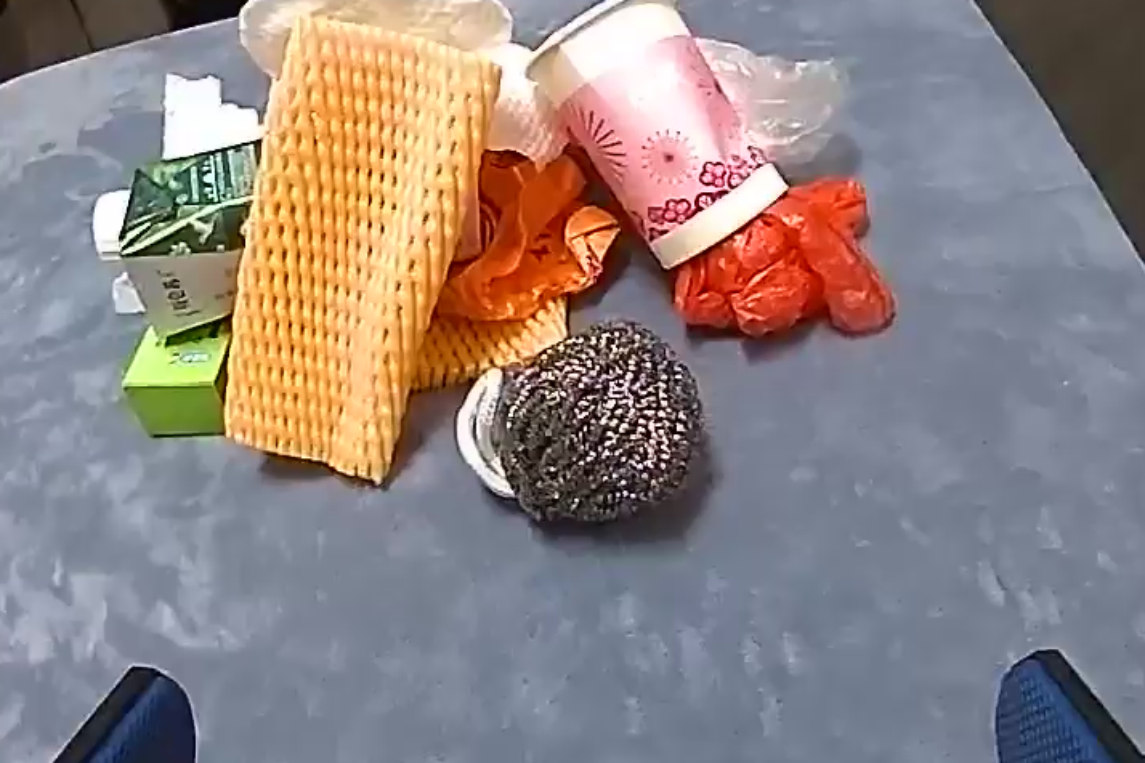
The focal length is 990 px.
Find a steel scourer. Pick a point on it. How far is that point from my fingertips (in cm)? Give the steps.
Where the fingertips would meet: pixel (586, 633), depth ≈ 13.1 cm
Steel scourer: pixel (602, 419), depth ≈ 25.9 cm
Forward = object depth − fingertip depth = 25.9 − 13.1 = 12.8 cm
Right of the fingertips ≈ 0.4 cm
Down from the fingertips ≈ -2.4 cm
Total distance = √(forward² + right² + down²) = √(12.8² + 0.4² + (-2.4)²) = 13.0 cm
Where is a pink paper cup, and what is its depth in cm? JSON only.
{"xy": [664, 137], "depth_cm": 30.5}
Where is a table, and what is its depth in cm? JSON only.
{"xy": [422, 696], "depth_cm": 25.9}
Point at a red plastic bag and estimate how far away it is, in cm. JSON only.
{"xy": [783, 279], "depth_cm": 31.6}
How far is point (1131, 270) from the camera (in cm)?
33.6
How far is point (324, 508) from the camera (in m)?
0.309
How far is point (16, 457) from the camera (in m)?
0.343
